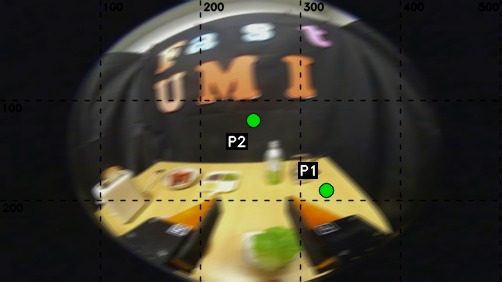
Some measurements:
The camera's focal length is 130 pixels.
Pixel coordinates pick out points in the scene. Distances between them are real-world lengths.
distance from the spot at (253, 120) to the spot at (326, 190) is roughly fifty-four centimetres
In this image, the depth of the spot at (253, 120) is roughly seventy-one centimetres.
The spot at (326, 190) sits forty centimetres from the camera.
